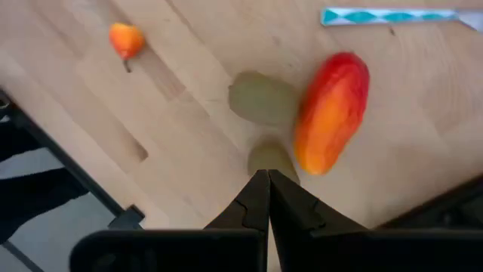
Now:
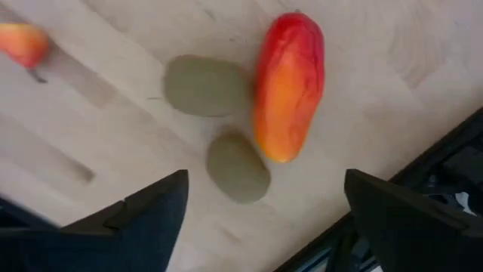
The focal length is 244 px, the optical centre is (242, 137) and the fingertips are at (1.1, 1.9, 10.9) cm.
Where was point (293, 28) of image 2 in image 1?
[346, 66]
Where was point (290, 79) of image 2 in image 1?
[337, 107]
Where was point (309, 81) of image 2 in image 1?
[352, 111]
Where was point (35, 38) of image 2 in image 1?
[137, 38]
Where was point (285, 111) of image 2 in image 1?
[326, 132]
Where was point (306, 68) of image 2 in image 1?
[351, 100]
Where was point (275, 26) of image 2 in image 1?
[331, 61]
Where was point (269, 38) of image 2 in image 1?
[323, 69]
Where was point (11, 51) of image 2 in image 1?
[119, 45]
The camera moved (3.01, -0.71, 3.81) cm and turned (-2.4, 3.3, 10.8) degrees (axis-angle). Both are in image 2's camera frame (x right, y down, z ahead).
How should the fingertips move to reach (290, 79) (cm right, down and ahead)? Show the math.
Match in image 1: (337, 107)
Lens distortion: small
Without the rotation = (337, 107) rotated by (2.4, -3.3, -10.8) degrees = (314, 82)
Disparity in x = 314 − 290 = 24 px
Pixels from centre = 314 − 242 = 72 px
Depth = (focal length × move right − pixels from centre × move ahead) / disparity = (244 × 3.01 − 72 × 3.81) / 24 = (734.44 − 274.32) / 24 = 460.12 / 24 = 19.2 cm
Right of the camera = (x − centre x) × depth / focal length = (290 − 242) × 19.2 / 244 = 3.8 cm
Down from the camera = (y − centre y) × depth / focal length = (79 − 137) × 19.2 / 244 = -4.6 cm
From the fingertips = (right, down, depth) − fingertips = (3.8, -4.6, 19.2) − (1.1, 1.9, 10.9) = (2.7, -6.5, 8.3) cm
Between the fingers? no
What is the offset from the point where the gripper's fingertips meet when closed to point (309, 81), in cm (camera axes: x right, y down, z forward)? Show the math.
Match in image 1: (352, 111)
Lens distortion: small
Without the rotation = (352, 111) rotated by (2.4, -3.3, -10.8) degrees = (329, 83)
Disparity in x = 329 − 309 = 20 px
Pixels from centre = 329 − 242 = 87 px
Depth = (focal length × move right − pixels from centre × move ahead) / disparity = (244 × 3.01 − 87 × 3.81) / 20 = (734.44 − 331.47) / 20 = 402.97 / 20 = 20.1 cm
Right of the camera = (x − centre x) × depth / focal length = (309 − 242) × 20.1 / 244 = 5.5 cm
Down from the camera = (y − centre y) × depth / focal length = (81 − 137) × 20.1 / 244 = -4.6 cm
From the fingertips = (right, down, depth) − fingertips = (5.5, -4.6, 20.1) − (1.1, 1.9, 10.9) = (4.4, -6.5, 9.2) cm
Between the fingers? no
